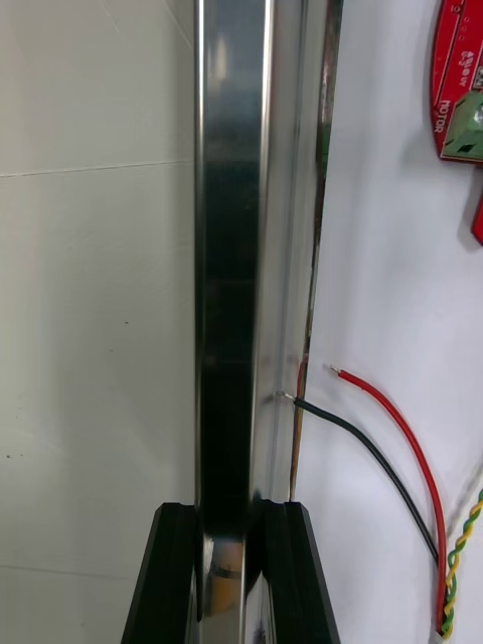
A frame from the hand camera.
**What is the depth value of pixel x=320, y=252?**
0.093 metres

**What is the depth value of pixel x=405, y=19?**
0.078 metres

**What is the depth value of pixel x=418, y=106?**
0.082 metres

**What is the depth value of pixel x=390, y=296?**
0.095 metres

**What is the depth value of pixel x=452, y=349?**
0.097 metres

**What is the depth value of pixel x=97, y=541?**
0.127 metres

